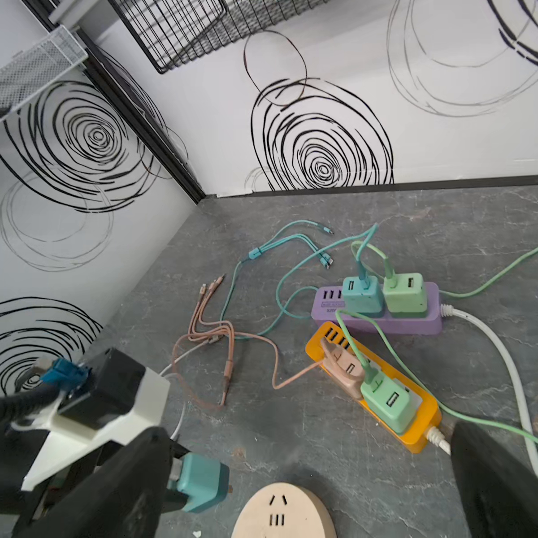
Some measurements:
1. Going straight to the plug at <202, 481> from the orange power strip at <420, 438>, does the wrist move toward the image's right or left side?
left
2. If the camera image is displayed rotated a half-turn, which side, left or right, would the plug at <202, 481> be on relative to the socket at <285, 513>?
right
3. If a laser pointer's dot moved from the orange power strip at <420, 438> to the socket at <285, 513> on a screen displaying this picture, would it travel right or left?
left
